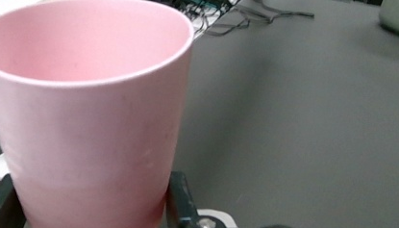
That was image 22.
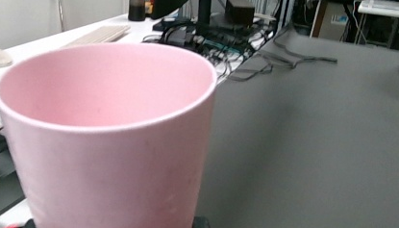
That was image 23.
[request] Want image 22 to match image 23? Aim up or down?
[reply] up
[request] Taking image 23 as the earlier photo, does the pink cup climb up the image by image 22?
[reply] yes
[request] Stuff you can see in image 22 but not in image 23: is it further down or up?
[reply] down
